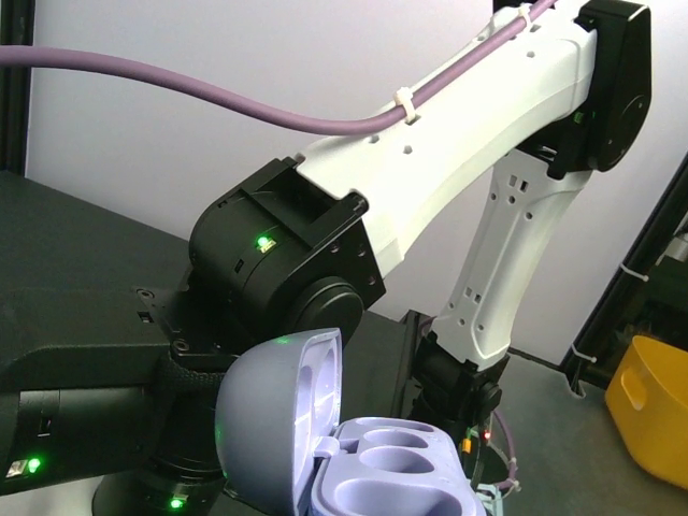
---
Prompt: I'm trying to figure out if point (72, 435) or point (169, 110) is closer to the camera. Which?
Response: Point (72, 435)

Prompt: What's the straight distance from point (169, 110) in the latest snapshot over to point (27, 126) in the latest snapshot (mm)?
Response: 249 mm

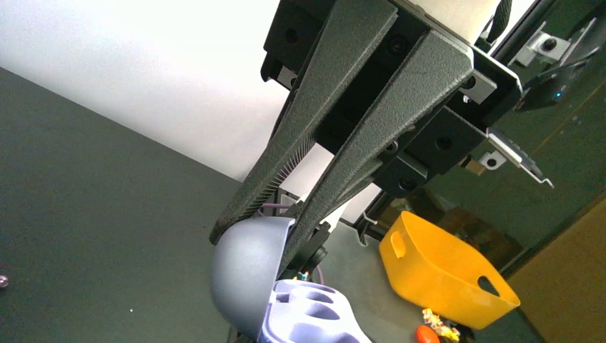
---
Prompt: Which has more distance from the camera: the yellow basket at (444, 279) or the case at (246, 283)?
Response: The yellow basket

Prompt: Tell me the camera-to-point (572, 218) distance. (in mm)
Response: 2890 mm

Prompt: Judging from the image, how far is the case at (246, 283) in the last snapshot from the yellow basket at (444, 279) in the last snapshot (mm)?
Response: 647 mm

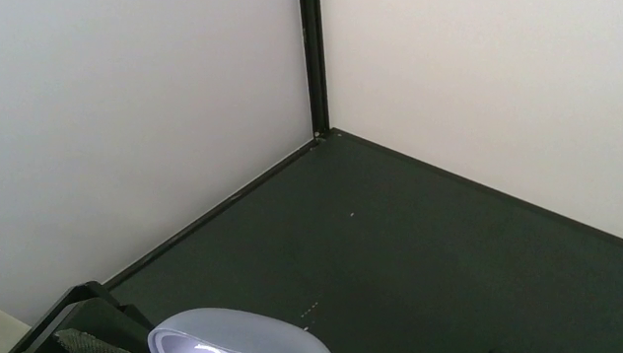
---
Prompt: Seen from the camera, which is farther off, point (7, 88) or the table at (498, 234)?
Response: The table at (498, 234)

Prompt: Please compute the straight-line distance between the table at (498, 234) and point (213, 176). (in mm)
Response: 508 mm

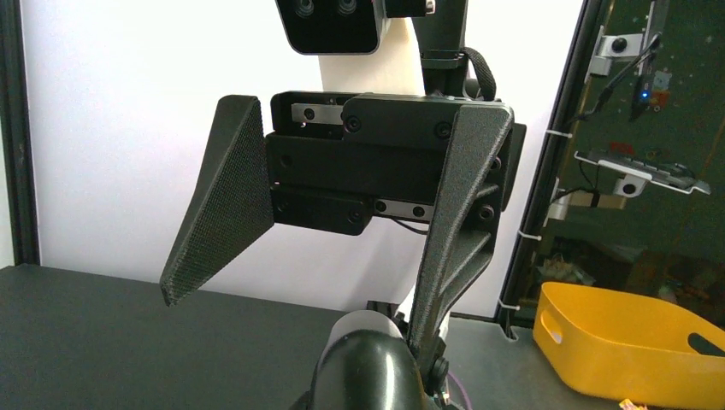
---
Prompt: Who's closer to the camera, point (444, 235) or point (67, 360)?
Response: Point (444, 235)

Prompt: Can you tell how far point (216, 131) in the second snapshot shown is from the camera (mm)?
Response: 683 mm

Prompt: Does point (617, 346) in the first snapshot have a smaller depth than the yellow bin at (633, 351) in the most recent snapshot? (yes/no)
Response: No

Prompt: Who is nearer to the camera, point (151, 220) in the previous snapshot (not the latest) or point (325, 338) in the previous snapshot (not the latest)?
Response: Point (325, 338) in the previous snapshot (not the latest)

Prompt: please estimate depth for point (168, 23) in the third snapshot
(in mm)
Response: 640 mm

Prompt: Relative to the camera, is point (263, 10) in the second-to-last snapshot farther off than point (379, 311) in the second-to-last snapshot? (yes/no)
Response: Yes

